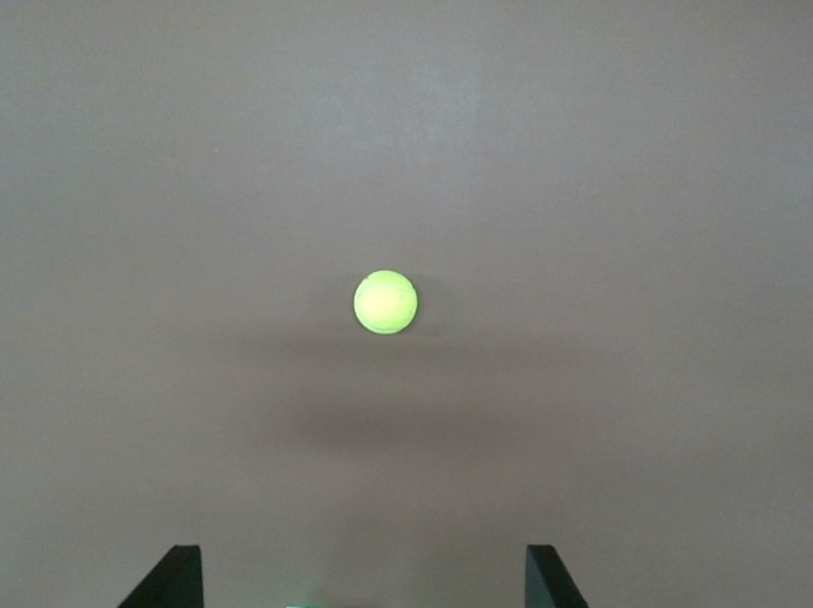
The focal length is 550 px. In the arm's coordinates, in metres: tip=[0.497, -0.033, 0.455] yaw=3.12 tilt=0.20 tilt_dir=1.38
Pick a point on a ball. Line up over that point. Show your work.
Ball: pixel (386, 304)
Going straight down, the gripper lands at: (402, 294)
Gap right in the picture: about -0.017 m
Gap up in the picture: about -0.009 m
Picture right, in the arm's axes = (cos(yaw), sin(yaw)) = (cos(3.12), sin(3.12)) = (-1.000, 0.022)
Picture up, in the arm's axes = (-sin(yaw), cos(yaw)) = (-0.022, -1.000)
Move = gap right * picture right + gap up * picture up = -0.017 * (-1.000, 0.022) + (-0.009) * (-0.022, -1.000) = (0.017, 0.009) m
Goal = tip + move = (0.497, -0.033) + (0.017, 0.009) = (0.514, -0.024) m
Length of the move = sqrt(0.017^2 + 0.009^2) = 0.019 m
Lined up before moving (within 0.02 m)? 0.019 < 0.02, so yes
